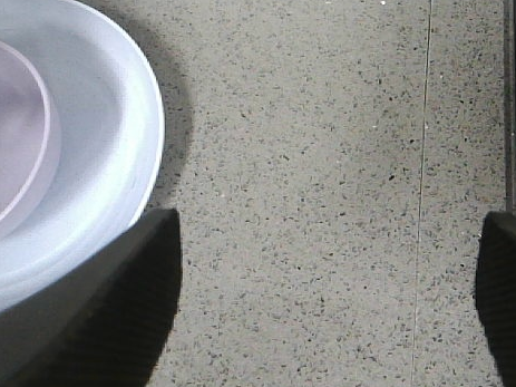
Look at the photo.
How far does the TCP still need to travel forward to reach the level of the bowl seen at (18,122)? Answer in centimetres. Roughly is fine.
23 cm

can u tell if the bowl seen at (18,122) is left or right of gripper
left

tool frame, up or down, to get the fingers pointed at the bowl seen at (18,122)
down

